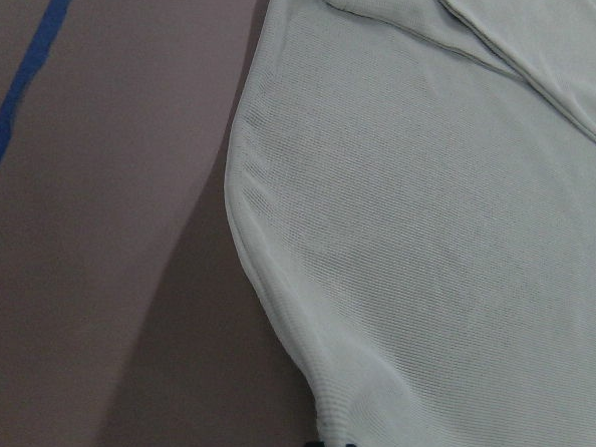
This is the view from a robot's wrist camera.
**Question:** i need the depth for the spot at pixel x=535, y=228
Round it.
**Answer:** Approx. 37 cm.

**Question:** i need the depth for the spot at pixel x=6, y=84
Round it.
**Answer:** Approx. 24 cm.

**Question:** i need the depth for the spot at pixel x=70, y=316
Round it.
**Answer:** Approx. 23 cm.

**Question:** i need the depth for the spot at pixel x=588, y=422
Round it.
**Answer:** Approx. 35 cm.

